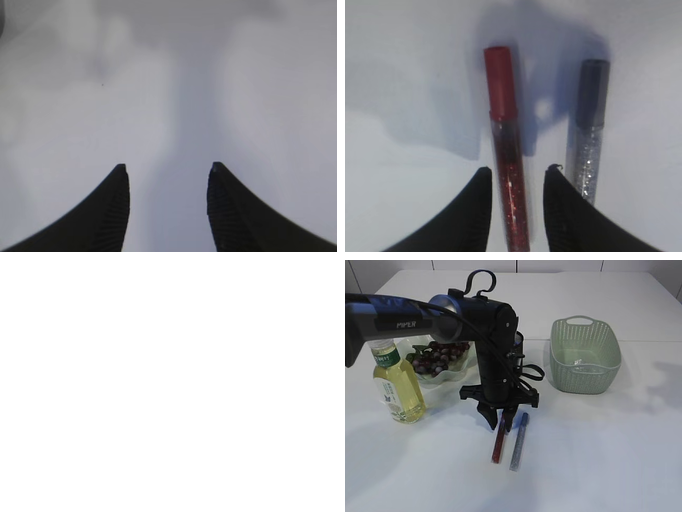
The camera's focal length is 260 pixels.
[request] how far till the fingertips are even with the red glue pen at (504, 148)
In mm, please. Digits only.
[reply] 14
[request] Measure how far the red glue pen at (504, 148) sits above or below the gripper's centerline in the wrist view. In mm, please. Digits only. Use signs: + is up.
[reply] 13
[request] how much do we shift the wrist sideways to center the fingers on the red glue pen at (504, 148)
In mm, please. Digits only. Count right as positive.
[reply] -7
